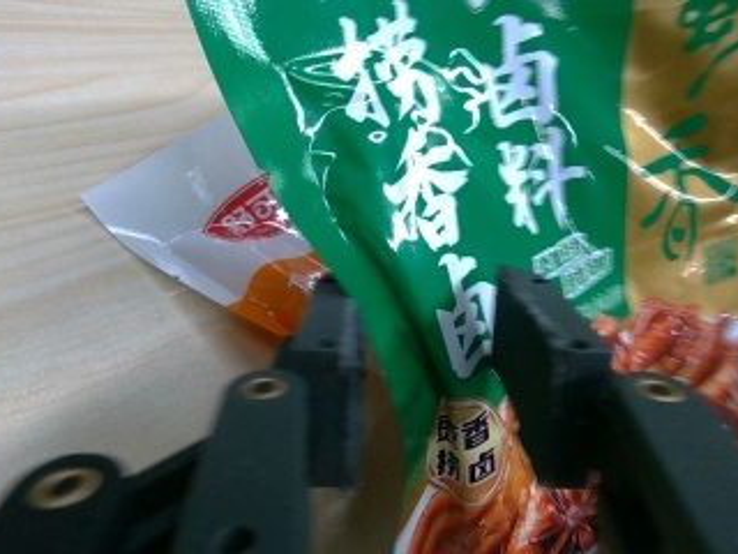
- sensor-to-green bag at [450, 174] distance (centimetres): 9.8
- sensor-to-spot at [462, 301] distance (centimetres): 10.2
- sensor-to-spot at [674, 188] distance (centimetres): 14.6
